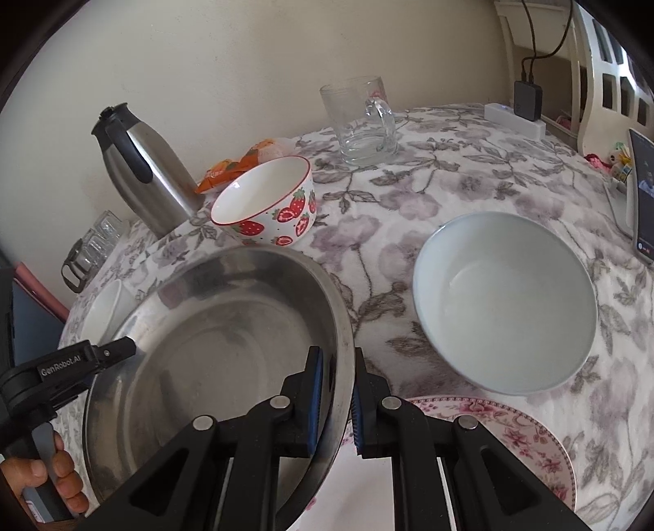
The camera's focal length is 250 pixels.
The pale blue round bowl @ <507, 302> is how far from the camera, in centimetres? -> Approx. 13.5 cm.
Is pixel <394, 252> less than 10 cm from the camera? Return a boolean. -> False
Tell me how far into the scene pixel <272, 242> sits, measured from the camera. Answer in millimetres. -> Approx. 229 mm.
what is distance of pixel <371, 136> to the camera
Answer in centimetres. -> Approx. 26.9 cm.
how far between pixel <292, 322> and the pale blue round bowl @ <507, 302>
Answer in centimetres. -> Approx. 14.2 cm.
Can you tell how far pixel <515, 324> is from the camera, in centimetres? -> Approx. 13.1 cm.
